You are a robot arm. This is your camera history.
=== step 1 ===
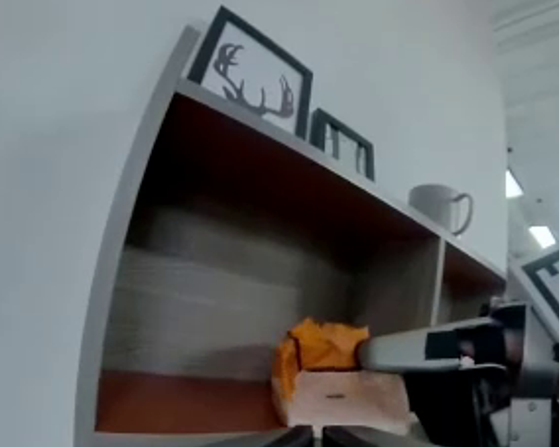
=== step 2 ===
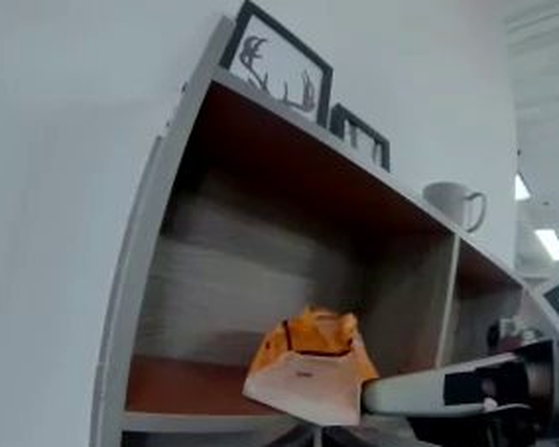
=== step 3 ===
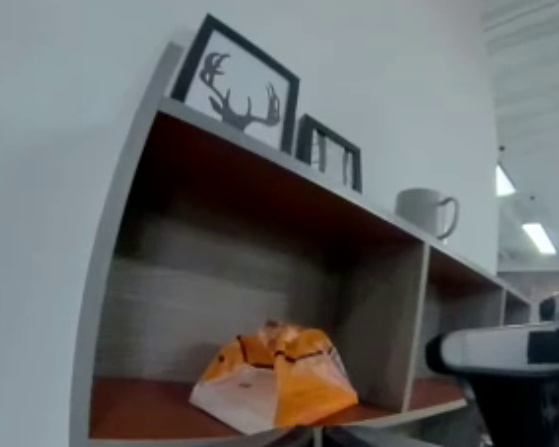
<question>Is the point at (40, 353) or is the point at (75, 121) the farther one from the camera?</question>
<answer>The point at (75, 121)</answer>
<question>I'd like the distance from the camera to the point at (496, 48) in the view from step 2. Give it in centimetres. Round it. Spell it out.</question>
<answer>Ninety-two centimetres</answer>
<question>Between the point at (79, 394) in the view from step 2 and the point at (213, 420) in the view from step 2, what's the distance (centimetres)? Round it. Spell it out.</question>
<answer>Sixteen centimetres</answer>
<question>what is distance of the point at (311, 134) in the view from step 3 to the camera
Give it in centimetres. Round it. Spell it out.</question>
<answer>Forty-one centimetres</answer>
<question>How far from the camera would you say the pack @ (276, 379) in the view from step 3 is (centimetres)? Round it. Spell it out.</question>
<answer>Twenty-one centimetres</answer>
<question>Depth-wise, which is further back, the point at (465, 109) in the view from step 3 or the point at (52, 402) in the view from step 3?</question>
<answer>The point at (465, 109) in the view from step 3</answer>
